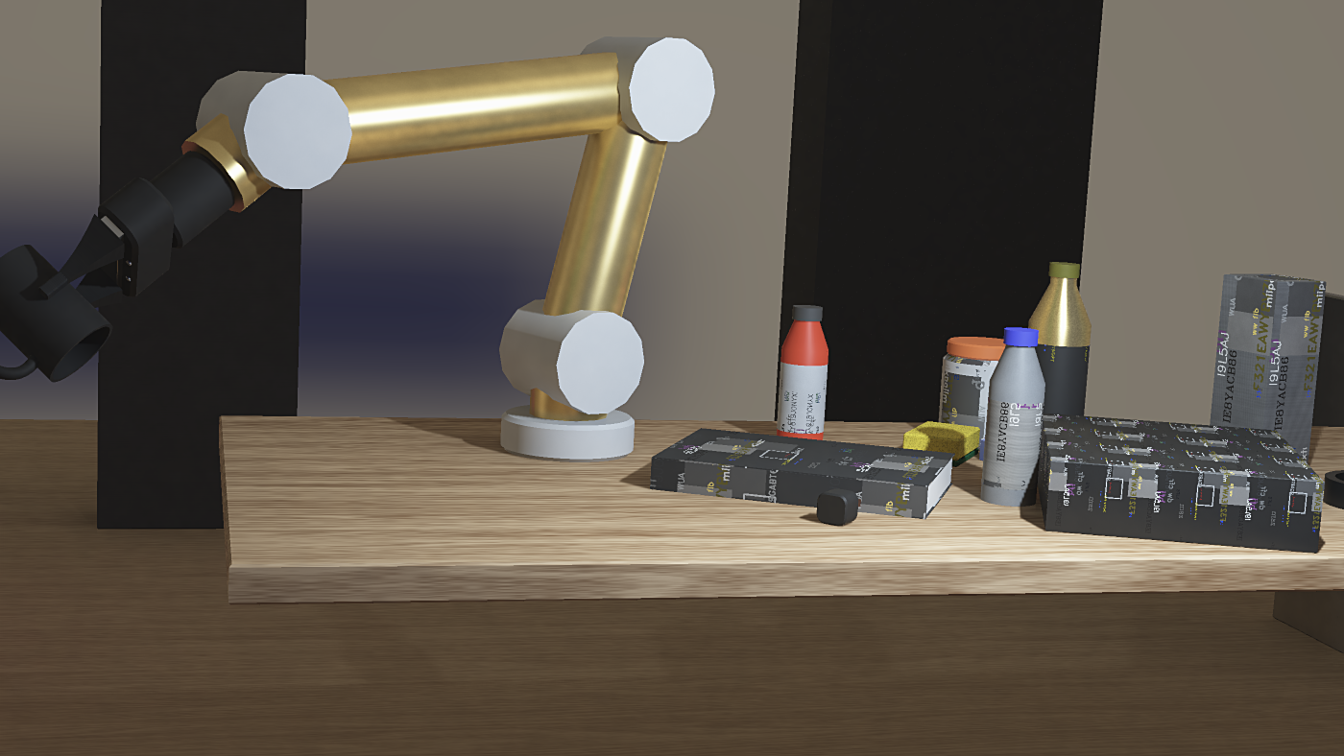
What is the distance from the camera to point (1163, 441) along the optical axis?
174.9cm

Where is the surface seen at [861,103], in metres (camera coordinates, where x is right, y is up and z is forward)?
(0.452, 0.656, 4.656)

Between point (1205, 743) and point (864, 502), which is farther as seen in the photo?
point (1205, 743)

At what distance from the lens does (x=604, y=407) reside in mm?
1841

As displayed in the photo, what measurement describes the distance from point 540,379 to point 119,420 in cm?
292.5

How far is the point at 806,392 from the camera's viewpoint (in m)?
1.953

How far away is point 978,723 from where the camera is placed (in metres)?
3.463

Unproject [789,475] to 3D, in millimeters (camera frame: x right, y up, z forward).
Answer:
(102, -84, 1688)

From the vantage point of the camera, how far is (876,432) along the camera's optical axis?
2.079m

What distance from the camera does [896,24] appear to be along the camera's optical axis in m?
4.645

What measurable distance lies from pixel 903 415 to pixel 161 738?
2207 mm

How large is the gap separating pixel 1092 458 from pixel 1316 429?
0.717m

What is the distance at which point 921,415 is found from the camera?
189.65 inches

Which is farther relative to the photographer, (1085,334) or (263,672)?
(263,672)

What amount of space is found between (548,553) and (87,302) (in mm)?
436

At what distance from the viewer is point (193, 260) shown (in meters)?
4.504

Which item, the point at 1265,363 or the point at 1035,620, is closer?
the point at 1265,363
